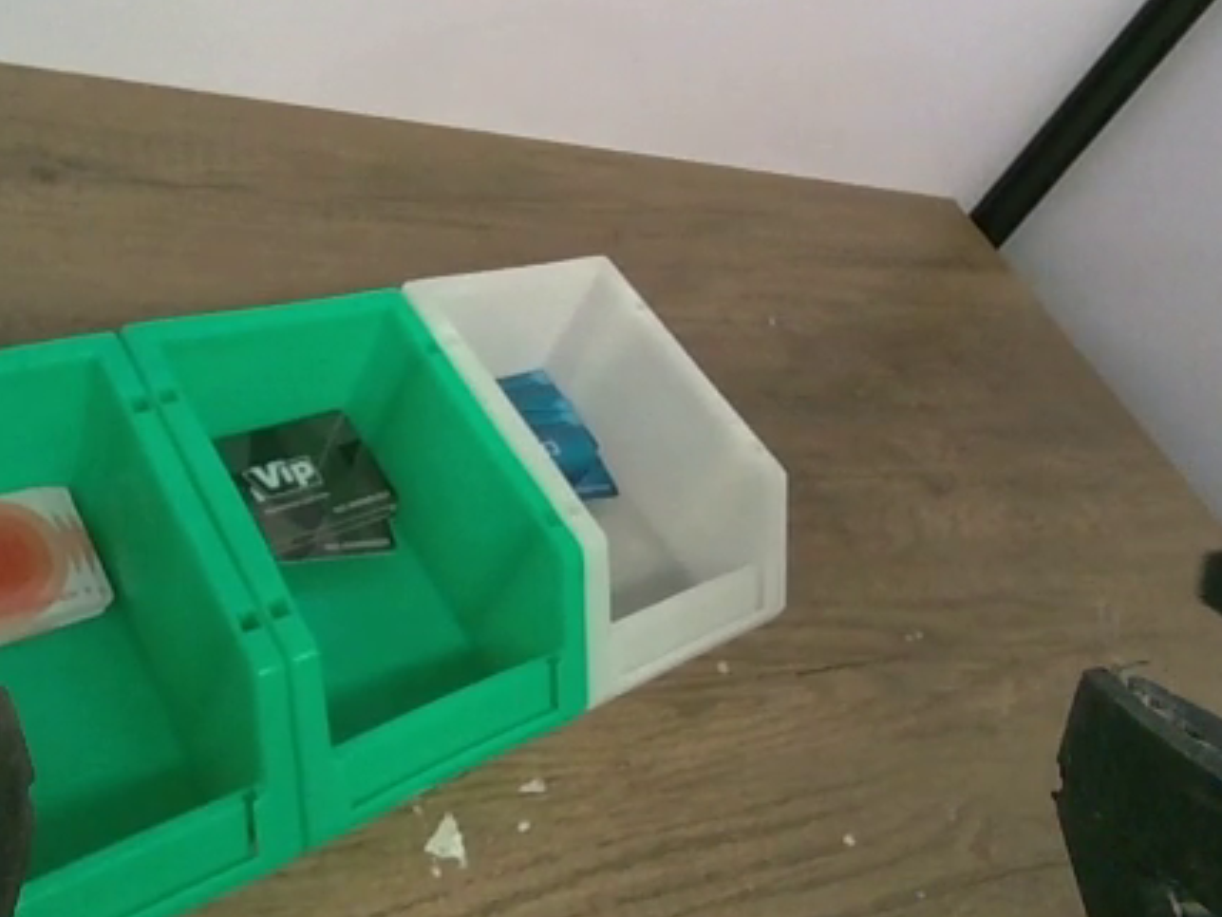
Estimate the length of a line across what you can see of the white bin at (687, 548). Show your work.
Actual span: about 18.6 cm
Opposite edges: (542, 266), (713, 645)
Span in the image = sqrt((713 - 542)^2 + (645 - 266)^2) = 416 px
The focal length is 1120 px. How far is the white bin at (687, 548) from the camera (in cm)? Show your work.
Distance from the camera = focal length * actual span / span in the image = 1120 * 18.6 / 416 = 50.1 cm
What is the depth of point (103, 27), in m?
0.611
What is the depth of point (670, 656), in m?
0.447
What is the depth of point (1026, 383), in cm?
78.8
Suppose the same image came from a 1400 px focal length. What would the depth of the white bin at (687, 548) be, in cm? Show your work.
Distance from the camera = focal length * actual span / span in the image = 1400 * 18.6 / 416 = 62.6 cm
